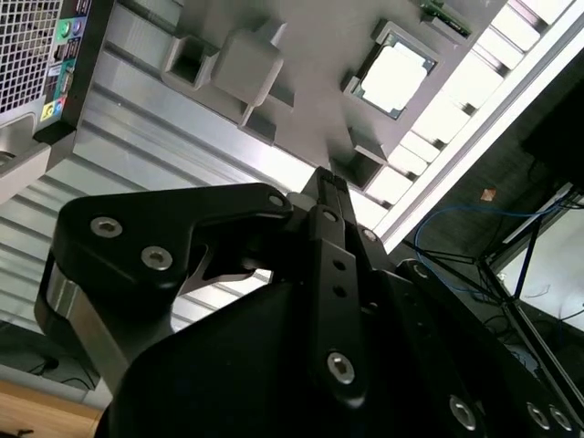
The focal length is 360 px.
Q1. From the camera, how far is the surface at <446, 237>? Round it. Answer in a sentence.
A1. Along the camera's viewing axis, the surface at <446, 237> is 1.44 metres out.

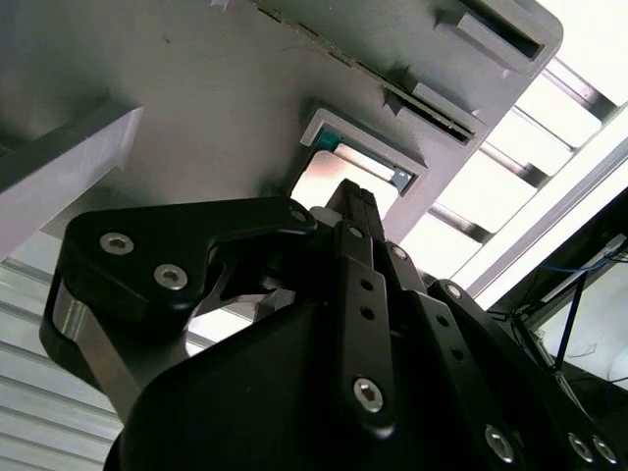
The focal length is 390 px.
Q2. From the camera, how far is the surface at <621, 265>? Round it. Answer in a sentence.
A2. Along the camera's viewing axis, the surface at <621, 265> is 1.07 metres out.

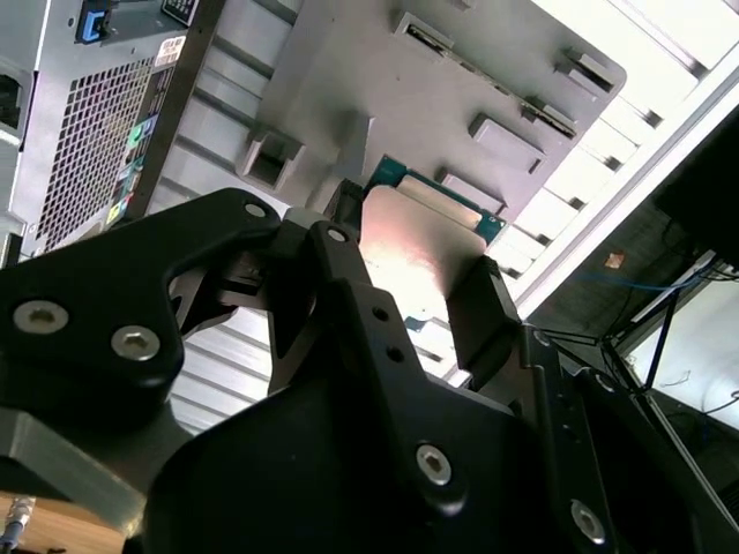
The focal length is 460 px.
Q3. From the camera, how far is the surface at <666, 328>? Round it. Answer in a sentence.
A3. Along the camera's viewing axis, the surface at <666, 328> is 1.20 metres out.

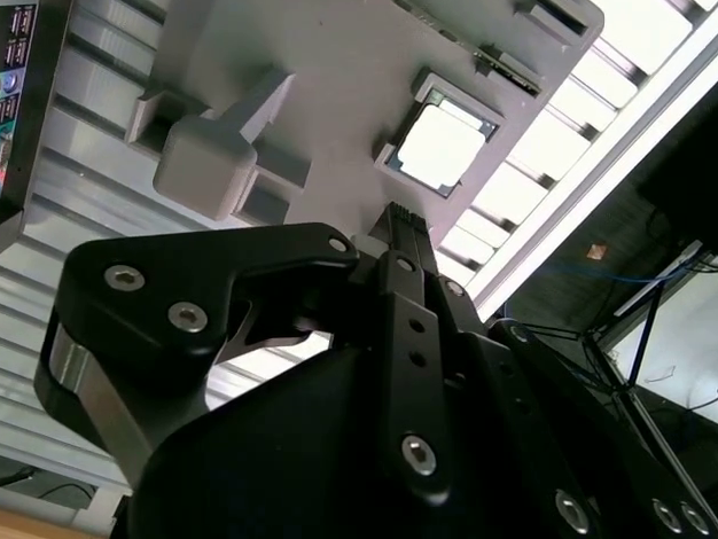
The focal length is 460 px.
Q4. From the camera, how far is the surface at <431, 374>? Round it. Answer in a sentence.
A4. Along the camera's viewing axis, the surface at <431, 374> is 0.08 metres out.

